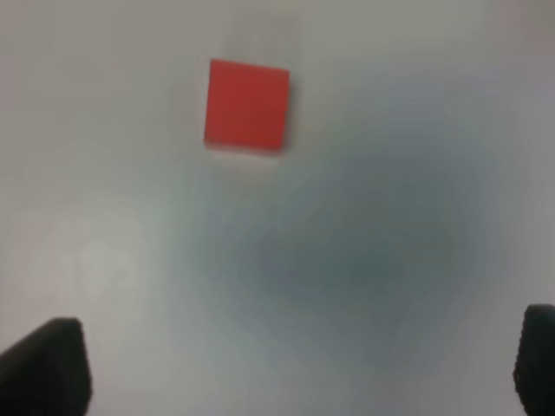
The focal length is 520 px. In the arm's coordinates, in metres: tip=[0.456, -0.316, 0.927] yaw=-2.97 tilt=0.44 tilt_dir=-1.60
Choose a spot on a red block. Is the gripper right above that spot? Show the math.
Red block: pixel (247, 94)
Spot straight below the gripper: (254, 274)
Error right in the picture: about -0.005 m
Error up in the picture: about 0.095 m
Picture right, in the arm's axes = (cos(yaw), sin(yaw)) = (cos(-2.97), sin(-2.97)) = (-0.985, -0.171)
Picture up, in the arm's axes = (-sin(yaw), cos(yaw)) = (0.171, -0.985)
Move = error right * picture right + error up * picture up = -0.005 * (-0.985, -0.171) + 0.095 * (0.171, -0.985) = (0.021, -0.093) m
Target = tip + move = (0.456, -0.316) + (0.021, -0.093) = (0.477, -0.409) m
Distance to move = sqrt(0.021^2 + (-0.093)^2) = 0.095 m
Lined up (within 0.02 m)? 0.095 >= 0.02, so no
